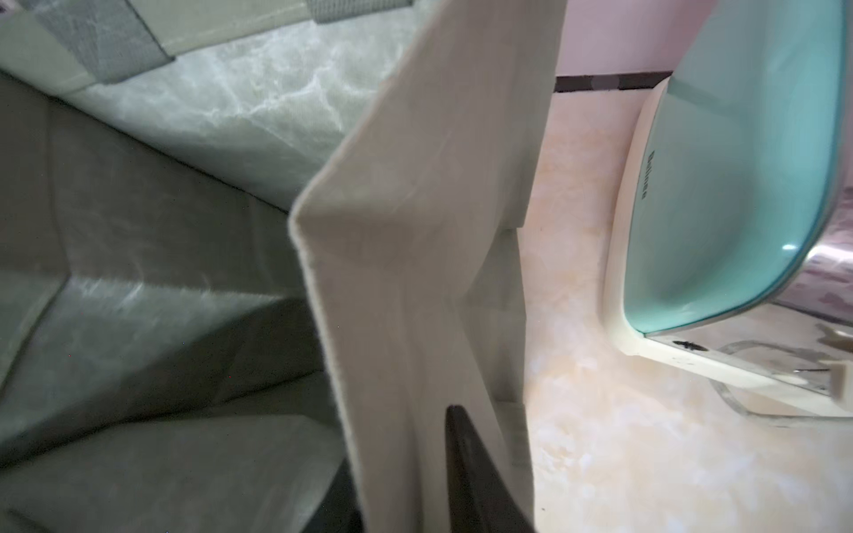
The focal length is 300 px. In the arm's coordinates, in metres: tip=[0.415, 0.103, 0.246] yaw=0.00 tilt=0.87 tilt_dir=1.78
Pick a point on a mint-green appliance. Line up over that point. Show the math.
Mint-green appliance: at (738, 184)
Spot straight below the gripper: (471, 397)
Gap right in the picture ≈ 0.157 m
Gap up in the picture ≈ 0.104 m
Picture right, in the arm's axes = (cos(yaw), sin(yaw)) = (cos(0.00), sin(0.00)) = (1.000, 0.000)
Picture up, in the arm's axes = (-sin(yaw), cos(yaw)) = (0.000, 1.000)
Move = gap right * picture right + gap up * picture up = 0.157 * (1.000, 0.000) + 0.104 * (0.000, 1.000) = (0.157, 0.104) m
Goal = tip + move = (0.415, 0.103) + (0.157, 0.104) = (0.572, 0.207) m
Distance to move = sqrt(0.157^2 + 0.104^2) = 0.188 m
Lined up already (within 0.02 m)? 0.188 >= 0.02, so no
